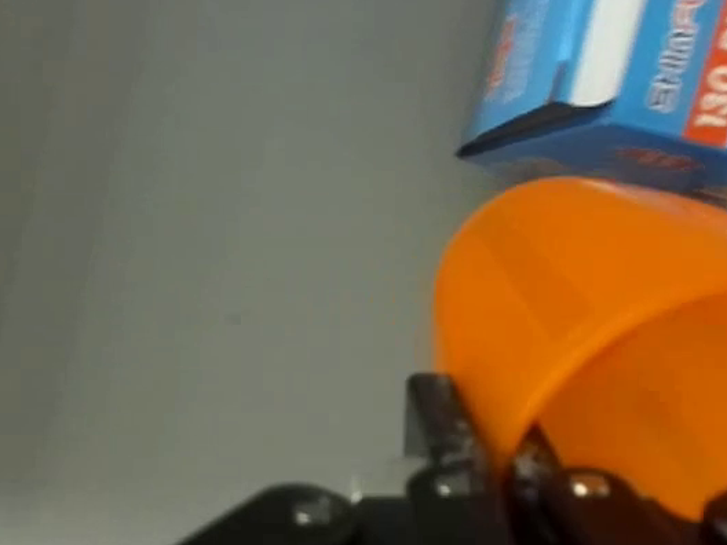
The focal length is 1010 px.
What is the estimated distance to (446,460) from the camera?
0.447 feet

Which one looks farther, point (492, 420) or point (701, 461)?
point (701, 461)

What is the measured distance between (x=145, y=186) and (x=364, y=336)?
158mm

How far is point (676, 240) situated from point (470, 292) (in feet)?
0.122

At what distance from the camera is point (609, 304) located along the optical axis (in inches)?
5.53

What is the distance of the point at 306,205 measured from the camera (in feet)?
1.969

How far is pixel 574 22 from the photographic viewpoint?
332 mm

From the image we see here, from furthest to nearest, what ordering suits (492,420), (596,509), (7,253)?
(7,253), (492,420), (596,509)

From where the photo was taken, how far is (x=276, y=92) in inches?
23.25

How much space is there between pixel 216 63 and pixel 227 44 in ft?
0.041

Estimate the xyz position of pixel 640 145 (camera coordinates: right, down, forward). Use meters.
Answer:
(0.094, -0.043, 0.360)

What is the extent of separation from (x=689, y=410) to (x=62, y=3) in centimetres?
47.4

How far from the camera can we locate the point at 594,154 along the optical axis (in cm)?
40.7

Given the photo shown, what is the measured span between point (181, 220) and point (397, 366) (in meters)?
0.158

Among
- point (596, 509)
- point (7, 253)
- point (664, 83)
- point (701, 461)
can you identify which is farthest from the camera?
point (7, 253)

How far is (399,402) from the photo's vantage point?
0.620 meters

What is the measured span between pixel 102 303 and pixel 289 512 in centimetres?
48.7

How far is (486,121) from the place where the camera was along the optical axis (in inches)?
17.98

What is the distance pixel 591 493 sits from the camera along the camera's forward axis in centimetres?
12.8

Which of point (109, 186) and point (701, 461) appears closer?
point (701, 461)

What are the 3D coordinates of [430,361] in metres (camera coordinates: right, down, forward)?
(0.040, 0.055, 0.623)

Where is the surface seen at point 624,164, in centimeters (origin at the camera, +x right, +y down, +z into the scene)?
(10.1, -4.2, 40.9)

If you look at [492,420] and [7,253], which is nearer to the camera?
[492,420]
